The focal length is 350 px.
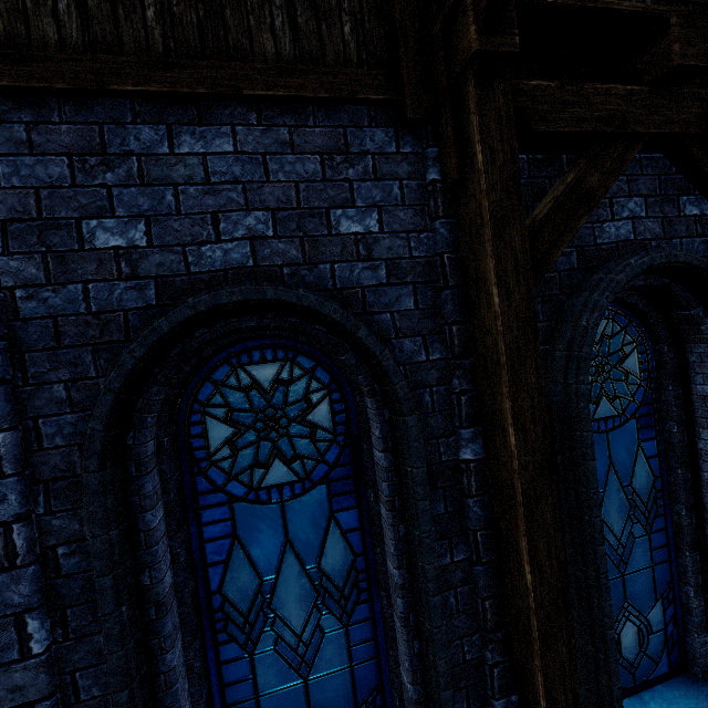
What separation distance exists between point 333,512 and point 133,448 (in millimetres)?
1475

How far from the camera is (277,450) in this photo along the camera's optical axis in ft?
8.63

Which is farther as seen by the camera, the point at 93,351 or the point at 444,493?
the point at 444,493

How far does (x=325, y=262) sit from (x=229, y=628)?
2.68m

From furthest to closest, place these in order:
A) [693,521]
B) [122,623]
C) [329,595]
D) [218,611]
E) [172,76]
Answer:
1. [693,521]
2. [329,595]
3. [218,611]
4. [172,76]
5. [122,623]

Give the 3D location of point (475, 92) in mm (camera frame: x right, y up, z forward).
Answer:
(714, 1543, 2088)

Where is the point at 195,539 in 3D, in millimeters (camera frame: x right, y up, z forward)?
(-1121, -1309, 2500)

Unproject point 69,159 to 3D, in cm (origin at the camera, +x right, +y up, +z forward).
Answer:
(-161, 109, 200)

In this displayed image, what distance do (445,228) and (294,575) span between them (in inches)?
108

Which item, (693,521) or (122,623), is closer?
(122,623)

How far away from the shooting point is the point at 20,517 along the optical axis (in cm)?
188

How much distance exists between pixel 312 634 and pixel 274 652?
290 mm

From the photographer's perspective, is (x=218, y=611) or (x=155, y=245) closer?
(x=155, y=245)

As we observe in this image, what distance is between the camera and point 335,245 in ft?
7.65

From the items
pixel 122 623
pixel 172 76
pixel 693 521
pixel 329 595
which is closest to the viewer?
pixel 122 623

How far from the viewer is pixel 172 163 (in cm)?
211

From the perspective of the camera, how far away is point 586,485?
2.46 meters

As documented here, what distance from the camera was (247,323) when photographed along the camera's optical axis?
2.15 metres

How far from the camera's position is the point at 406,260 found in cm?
244

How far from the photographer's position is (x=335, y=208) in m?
2.33

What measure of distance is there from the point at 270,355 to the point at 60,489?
1.42 metres

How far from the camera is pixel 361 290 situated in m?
2.37

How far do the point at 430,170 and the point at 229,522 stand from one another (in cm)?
286
